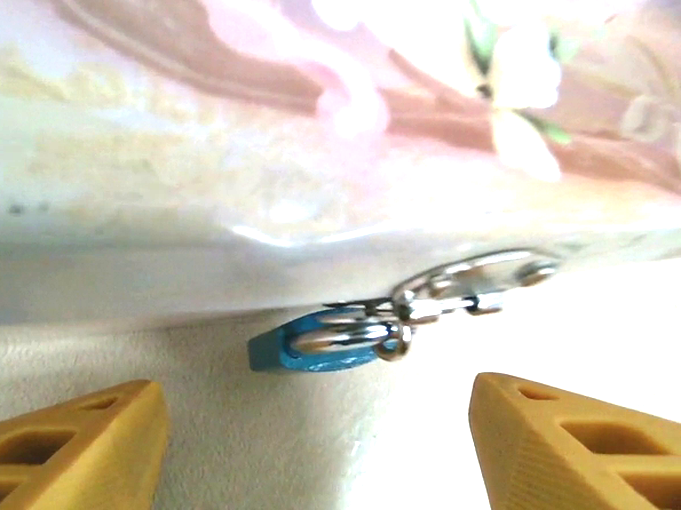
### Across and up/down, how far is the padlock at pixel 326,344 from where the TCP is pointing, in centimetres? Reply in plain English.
I'd say 0.2 cm right and 1.4 cm up.

